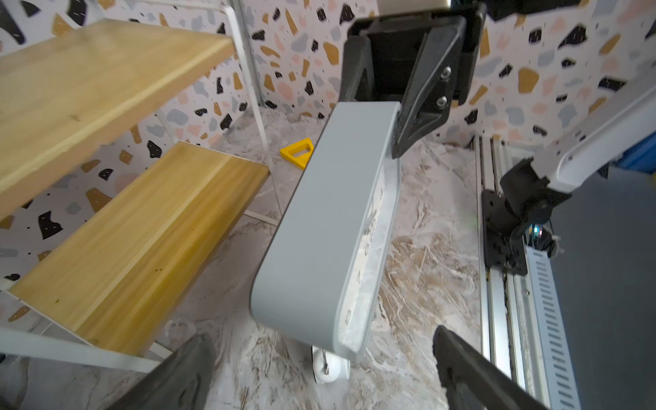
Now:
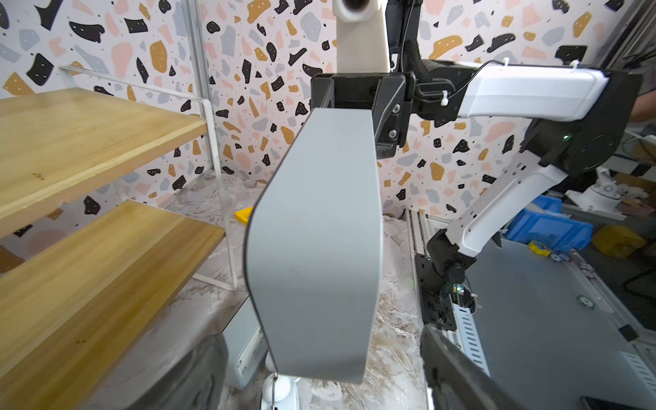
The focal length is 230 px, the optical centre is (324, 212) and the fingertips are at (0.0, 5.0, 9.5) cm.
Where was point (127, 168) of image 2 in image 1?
[155, 102]
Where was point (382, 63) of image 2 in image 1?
out of view
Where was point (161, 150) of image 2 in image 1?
[188, 78]
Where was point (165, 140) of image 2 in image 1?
[191, 65]
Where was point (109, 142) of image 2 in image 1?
[137, 75]
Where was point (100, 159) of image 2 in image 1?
[129, 94]
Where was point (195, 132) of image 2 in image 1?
[222, 53]
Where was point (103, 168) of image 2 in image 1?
[131, 104]
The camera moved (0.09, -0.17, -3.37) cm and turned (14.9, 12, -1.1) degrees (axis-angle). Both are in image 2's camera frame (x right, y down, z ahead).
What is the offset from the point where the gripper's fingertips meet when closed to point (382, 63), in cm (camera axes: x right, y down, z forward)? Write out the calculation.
Match in image 1: out of view, so can't triangulate
Depth by eye ≈ 22.9 cm
Right of the camera ≈ 5.8 cm
Down from the camera ≈ -14.0 cm
Offset = (right, down, depth) - fingertips = (5.8, -14.0, 22.9) - (0.0, 5.0, 9.5) = (5.8, -19.0, 13.4) cm
Is that point where the fingertips would close? no
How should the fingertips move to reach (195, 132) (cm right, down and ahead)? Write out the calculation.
Match in image 1: (222, 53)
Lens distortion: small, but non-square pixels can throw off triangulation
Depth by eye ≈ 26.8 cm
Right of the camera ≈ -15.0 cm
Down from the camera ≈ -8.8 cm
Offset = (right, down, depth) - fingertips = (-15.0, -8.8, 26.8) - (0.0, 5.0, 9.5) = (-15.0, -13.8, 17.3) cm
Is that point where the fingertips would close? no
